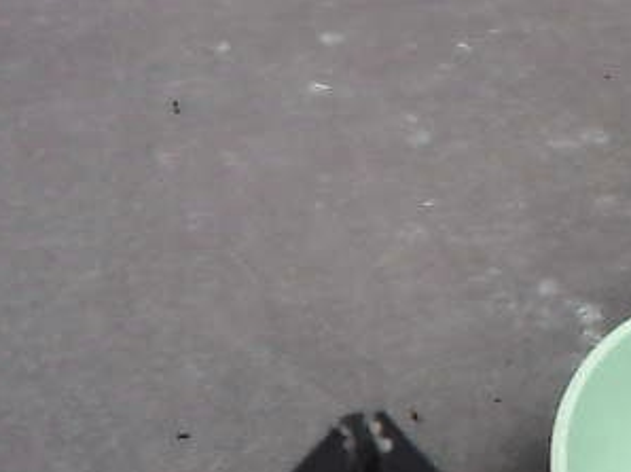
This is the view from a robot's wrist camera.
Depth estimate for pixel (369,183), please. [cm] 44.6 cm
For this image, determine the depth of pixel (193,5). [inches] 26.3 in
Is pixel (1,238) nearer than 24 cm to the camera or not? no
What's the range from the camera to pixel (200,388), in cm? 32.9 cm
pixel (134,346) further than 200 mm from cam yes
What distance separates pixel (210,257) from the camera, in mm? 398 mm
